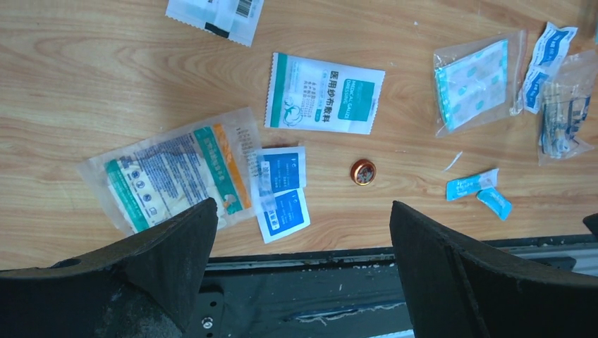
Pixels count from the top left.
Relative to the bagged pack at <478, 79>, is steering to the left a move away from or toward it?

away from

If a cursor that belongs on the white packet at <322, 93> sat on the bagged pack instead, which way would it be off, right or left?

right

